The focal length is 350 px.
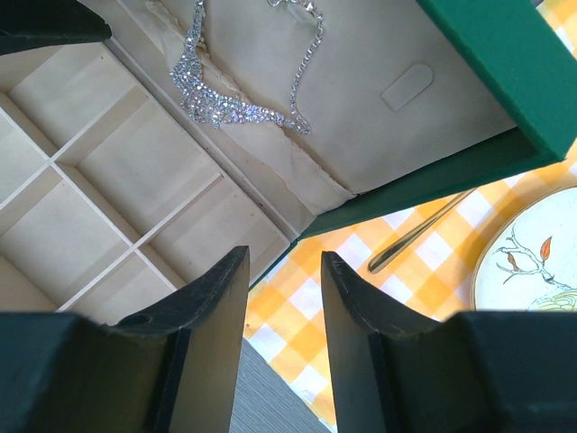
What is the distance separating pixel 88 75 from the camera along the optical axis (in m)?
0.266

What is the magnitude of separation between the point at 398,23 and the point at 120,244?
9.75 inches

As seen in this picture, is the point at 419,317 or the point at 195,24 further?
the point at 195,24

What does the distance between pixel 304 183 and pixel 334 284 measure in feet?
0.356

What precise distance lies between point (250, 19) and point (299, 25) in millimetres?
29

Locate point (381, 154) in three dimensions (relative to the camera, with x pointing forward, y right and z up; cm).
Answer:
(15.0, 3.9, 2.6)

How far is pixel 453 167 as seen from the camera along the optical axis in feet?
0.380

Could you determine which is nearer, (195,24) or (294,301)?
(195,24)

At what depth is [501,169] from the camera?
0.091 m

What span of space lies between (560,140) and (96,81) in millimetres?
293

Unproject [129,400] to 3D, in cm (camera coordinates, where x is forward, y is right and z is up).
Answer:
(4.8, -2.2, -2.5)

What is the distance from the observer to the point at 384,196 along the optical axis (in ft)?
0.510

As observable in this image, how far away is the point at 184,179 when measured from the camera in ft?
0.909

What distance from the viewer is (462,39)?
74 millimetres

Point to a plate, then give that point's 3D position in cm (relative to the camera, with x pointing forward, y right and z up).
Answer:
(532, 262), at (30.9, 21.4, -4.1)

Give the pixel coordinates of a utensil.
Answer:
(419, 233)

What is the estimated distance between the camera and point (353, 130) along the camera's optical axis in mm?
150

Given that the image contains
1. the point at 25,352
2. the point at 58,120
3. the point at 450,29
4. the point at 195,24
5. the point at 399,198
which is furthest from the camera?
the point at 58,120

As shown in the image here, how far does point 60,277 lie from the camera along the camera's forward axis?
0.266m
